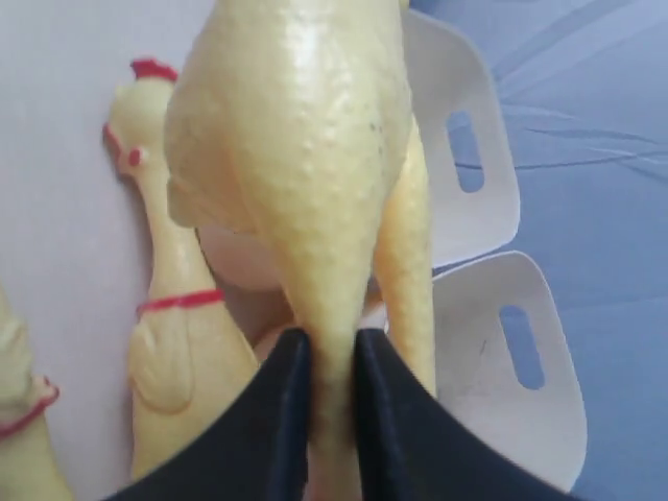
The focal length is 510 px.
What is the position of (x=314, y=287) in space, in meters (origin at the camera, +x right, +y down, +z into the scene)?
(-0.004, 0.012, 0.103)

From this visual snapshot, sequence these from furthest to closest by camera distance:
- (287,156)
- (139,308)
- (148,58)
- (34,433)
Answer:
(148,58)
(139,308)
(34,433)
(287,156)

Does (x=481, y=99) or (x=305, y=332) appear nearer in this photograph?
(x=305, y=332)

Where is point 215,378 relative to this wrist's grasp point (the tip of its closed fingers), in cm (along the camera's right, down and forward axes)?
(-6.5, 5.2, 16.9)

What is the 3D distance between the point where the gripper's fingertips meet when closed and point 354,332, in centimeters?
1.7

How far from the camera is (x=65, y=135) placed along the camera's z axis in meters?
0.33

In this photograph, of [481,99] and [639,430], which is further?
[639,430]

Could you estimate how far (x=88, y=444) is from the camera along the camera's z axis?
0.976 ft

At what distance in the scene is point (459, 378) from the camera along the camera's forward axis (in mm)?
508

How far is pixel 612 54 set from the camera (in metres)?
0.54

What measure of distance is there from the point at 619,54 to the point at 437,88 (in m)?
0.21

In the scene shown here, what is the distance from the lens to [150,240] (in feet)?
1.17

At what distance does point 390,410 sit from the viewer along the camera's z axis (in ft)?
0.27

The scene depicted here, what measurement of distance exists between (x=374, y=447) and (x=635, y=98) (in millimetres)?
555

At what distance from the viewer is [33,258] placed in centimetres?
30.1

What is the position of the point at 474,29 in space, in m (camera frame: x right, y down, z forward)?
(0.178, -0.251, 0.652)

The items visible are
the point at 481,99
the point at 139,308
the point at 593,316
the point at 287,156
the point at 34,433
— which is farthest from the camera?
the point at 593,316

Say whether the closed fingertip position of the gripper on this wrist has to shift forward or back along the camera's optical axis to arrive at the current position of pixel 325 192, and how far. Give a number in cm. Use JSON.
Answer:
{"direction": "back", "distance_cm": 2.2}

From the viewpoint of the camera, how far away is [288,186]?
97 mm

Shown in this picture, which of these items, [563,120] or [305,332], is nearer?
[305,332]

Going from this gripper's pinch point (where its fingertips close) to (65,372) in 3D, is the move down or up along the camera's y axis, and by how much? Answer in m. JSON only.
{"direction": "down", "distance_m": 0.051}

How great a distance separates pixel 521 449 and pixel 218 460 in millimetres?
439

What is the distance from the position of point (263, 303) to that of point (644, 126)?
41.6 cm

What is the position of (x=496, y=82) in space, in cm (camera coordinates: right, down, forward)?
(20.0, -17.8, 63.1)

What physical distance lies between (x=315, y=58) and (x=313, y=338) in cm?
5.5

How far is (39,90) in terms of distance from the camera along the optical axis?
0.32 meters

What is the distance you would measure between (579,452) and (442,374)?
0.14 m
